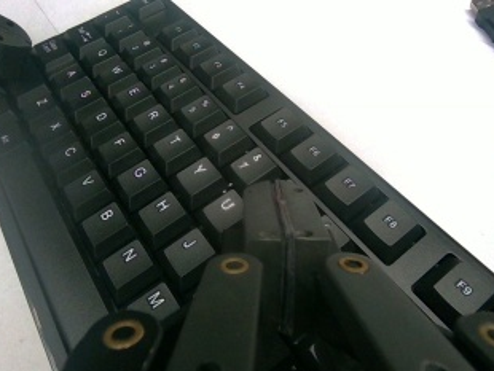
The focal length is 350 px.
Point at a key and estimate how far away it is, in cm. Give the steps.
Position in the image: (107, 230)
Opposite edges: (87, 243), (125, 219)
Apparent size = √((125 − 87)² + (243 − 219)²) = 45 px
True size ≈ 1.5 cm
Distance from the camera = focal length × true size / apparent size = 350 × 1.5 / 45 = 11.7 cm
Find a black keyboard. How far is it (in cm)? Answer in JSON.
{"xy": [126, 140], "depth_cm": 14.4}
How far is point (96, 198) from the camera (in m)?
0.132
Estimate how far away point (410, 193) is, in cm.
14.7
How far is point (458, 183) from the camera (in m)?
0.148
